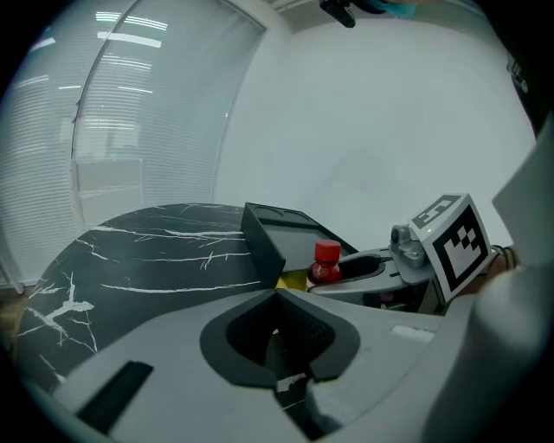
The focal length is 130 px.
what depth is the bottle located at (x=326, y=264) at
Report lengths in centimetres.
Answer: It's roughly 14.2 centimetres from the lens.
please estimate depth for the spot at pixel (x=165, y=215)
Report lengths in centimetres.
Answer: Estimated at 31.7 centimetres.
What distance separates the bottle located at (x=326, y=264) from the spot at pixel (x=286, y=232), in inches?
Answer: Around 6.2 inches.
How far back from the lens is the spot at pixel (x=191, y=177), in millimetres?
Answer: Close to 908 millimetres.
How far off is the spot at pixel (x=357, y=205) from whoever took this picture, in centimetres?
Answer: I'd say 67.2 centimetres.
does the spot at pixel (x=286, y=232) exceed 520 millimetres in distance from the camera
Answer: No.
